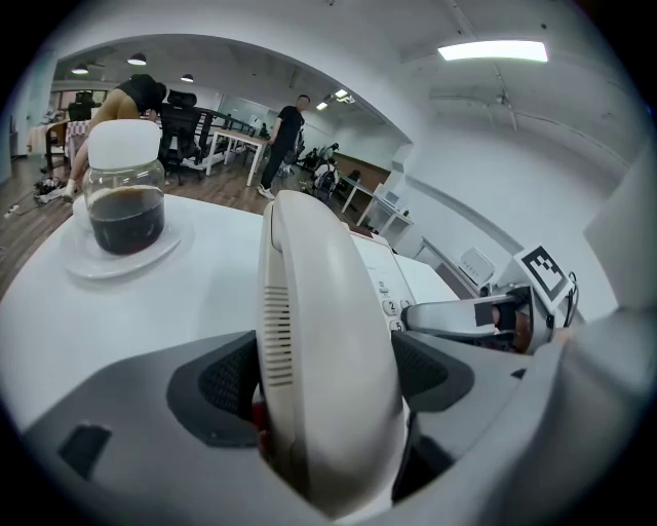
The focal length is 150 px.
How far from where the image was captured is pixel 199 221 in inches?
6.08

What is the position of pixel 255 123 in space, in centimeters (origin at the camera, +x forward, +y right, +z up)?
(204.3, -127.1, 236.6)

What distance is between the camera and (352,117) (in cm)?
457.4

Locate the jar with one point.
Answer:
(126, 190)

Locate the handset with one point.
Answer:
[319, 350]

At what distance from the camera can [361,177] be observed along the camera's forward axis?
13.519 feet

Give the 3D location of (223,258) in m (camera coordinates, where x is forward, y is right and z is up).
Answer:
(0.138, -0.105, 0.000)

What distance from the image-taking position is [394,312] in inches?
4.73

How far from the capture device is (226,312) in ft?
0.346

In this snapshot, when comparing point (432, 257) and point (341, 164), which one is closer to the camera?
point (432, 257)

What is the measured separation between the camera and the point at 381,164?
3.478m

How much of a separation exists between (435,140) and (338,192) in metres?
3.144

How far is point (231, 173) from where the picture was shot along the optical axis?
7.558 ft

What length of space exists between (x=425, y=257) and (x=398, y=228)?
0.807 meters

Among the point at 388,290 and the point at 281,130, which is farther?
the point at 281,130

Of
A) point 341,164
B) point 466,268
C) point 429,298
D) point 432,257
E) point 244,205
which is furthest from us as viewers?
point 341,164

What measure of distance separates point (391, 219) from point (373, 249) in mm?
2530

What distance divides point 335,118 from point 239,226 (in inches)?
282.50

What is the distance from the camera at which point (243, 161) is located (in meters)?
3.209
